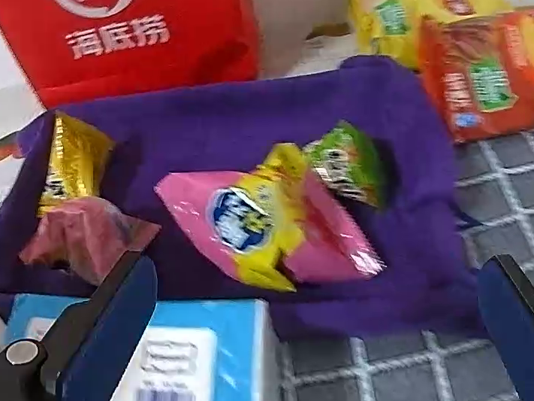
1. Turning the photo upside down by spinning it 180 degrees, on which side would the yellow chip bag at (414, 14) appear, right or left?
Left.
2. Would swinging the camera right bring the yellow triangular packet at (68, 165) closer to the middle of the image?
No.
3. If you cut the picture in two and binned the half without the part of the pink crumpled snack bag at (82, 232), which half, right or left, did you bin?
Right.
